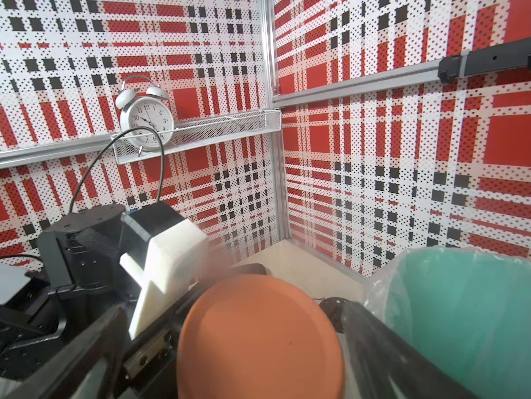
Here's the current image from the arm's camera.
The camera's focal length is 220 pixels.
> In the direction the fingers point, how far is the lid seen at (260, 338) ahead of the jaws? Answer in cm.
1.2 cm
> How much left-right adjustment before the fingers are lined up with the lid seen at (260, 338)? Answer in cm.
1.4 cm right
